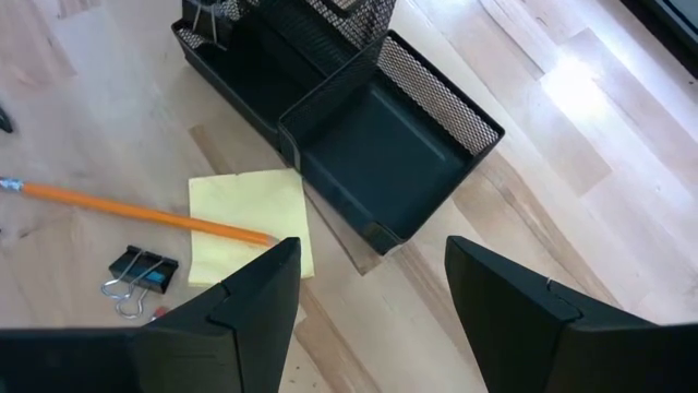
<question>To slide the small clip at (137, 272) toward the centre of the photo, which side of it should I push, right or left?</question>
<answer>left</answer>
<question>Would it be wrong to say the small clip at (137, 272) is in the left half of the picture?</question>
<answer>no</answer>
